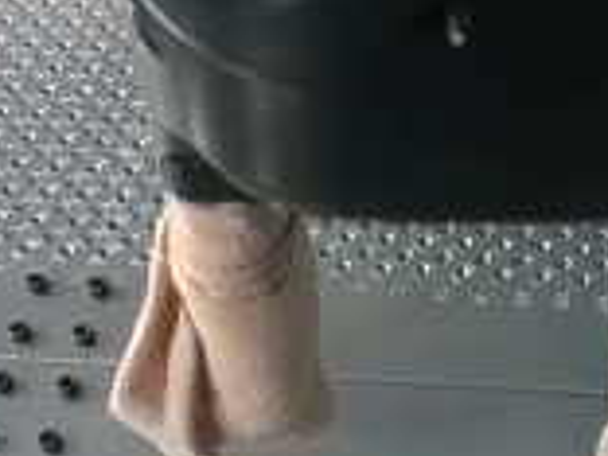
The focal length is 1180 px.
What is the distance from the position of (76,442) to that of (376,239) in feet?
0.591

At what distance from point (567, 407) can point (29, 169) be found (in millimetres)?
314

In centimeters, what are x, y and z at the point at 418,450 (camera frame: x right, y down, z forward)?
(5.0, 9.8, 51.3)

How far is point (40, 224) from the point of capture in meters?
0.624

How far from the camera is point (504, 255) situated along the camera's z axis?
592 mm

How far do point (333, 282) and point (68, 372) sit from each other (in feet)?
0.435

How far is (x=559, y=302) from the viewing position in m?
0.568

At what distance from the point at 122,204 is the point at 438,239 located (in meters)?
0.165

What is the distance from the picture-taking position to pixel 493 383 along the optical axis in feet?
1.758

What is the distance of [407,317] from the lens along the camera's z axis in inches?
22.33

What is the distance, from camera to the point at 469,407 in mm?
528

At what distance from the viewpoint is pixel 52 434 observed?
52.8cm

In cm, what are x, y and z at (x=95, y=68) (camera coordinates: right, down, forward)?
(-11.9, -9.1, 71.0)

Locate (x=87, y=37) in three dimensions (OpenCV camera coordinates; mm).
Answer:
(-127, -112, 730)

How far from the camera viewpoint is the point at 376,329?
56.3 centimetres

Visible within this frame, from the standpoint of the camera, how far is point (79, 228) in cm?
62.1
